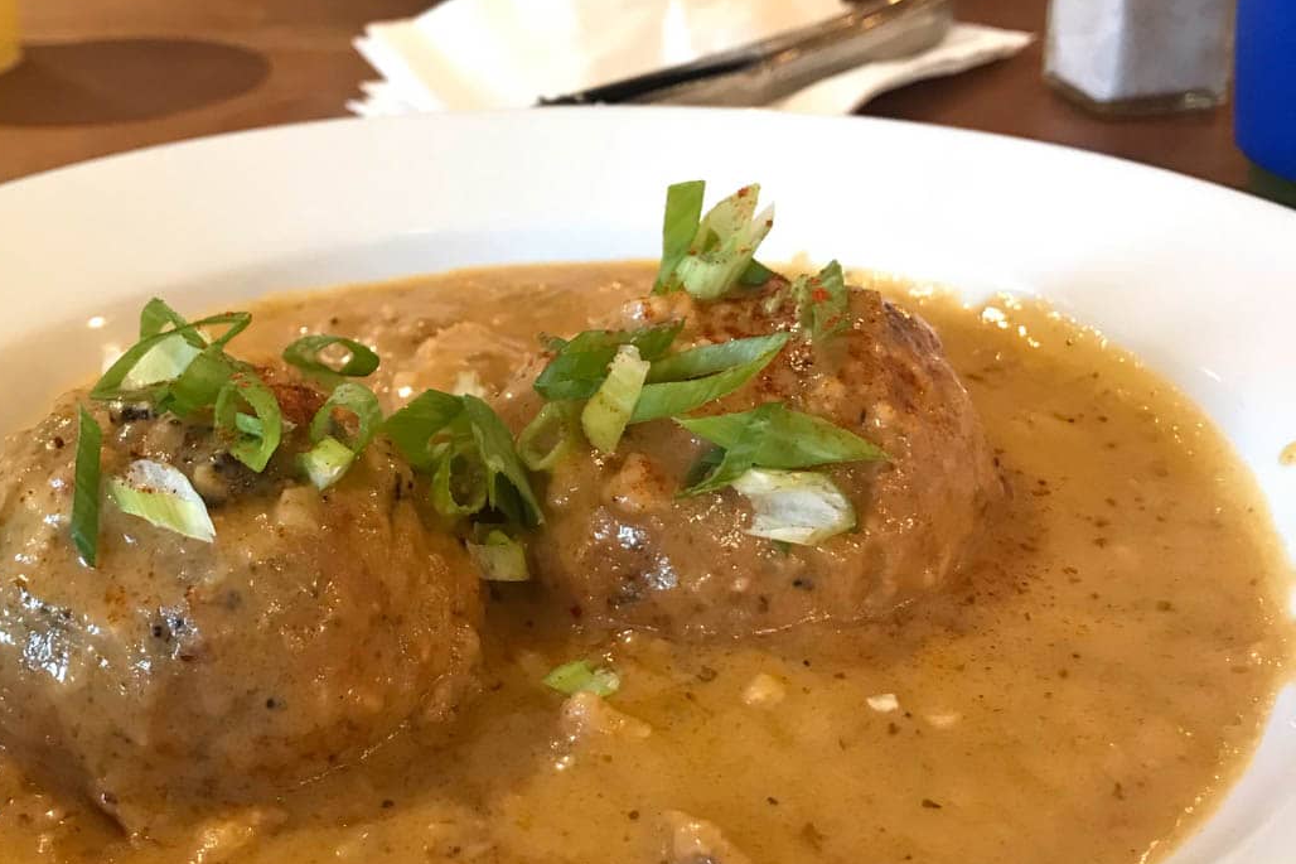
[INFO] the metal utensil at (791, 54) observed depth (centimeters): 76.2
